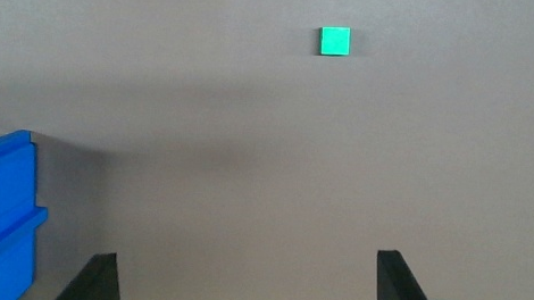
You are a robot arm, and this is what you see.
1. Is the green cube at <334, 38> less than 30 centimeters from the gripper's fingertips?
no
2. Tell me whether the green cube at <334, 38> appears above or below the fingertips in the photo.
above
